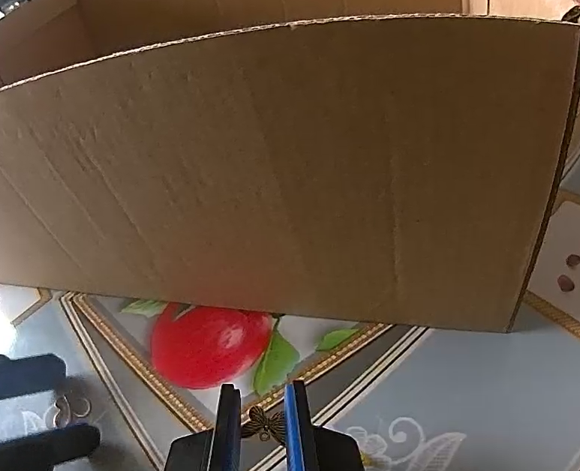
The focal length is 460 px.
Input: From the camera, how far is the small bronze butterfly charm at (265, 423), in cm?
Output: ~14.2 cm
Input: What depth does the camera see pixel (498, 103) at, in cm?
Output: ~8.8 cm
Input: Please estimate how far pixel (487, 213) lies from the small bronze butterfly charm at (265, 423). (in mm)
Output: ~95 mm
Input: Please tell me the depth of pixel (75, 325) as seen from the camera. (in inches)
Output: ~7.6 in
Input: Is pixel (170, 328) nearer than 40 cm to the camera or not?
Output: yes
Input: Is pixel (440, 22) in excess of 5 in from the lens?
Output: no
